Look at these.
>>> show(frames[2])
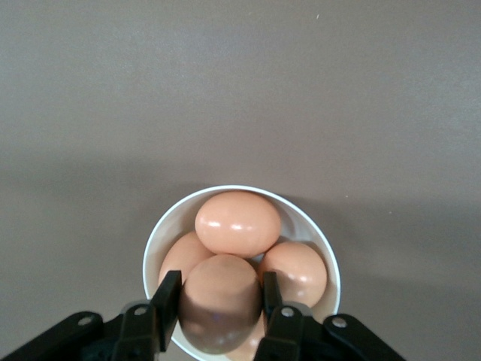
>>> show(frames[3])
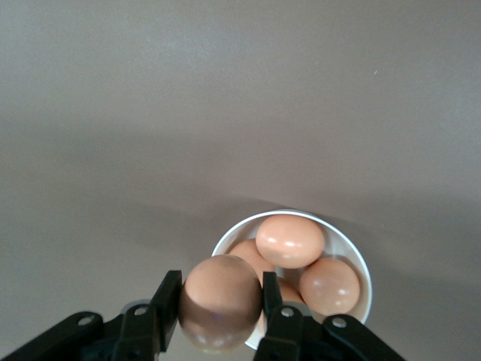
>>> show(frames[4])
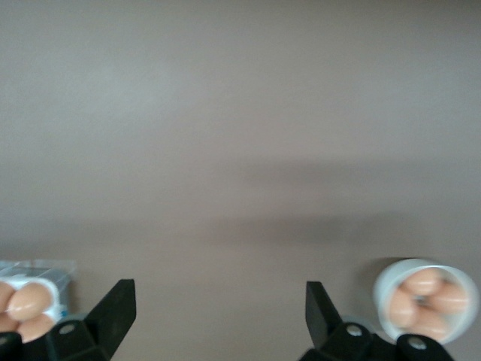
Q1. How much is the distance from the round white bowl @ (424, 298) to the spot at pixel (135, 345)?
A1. 16.7 in

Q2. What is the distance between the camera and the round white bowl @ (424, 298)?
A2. 15.7 in

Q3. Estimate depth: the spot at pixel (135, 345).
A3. 17.1 in

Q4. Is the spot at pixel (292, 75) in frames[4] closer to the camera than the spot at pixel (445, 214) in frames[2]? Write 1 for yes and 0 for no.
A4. 0

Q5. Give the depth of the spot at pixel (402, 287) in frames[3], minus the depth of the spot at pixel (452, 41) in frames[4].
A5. -4.7 in

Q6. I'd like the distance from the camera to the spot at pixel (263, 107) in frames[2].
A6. 7.9 in

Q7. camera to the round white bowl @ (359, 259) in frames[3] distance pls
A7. 8.3 in

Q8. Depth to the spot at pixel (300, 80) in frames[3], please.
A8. 9.0 in

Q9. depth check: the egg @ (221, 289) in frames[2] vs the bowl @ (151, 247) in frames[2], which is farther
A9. The bowl

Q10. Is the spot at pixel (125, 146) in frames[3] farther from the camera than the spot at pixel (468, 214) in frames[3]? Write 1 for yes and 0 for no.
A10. 1

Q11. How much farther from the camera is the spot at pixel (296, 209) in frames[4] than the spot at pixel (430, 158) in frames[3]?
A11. 7.0 in

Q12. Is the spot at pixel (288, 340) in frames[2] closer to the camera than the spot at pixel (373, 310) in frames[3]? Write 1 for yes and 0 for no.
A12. 1

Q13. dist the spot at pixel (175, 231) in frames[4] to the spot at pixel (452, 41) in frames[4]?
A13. 17.1 in

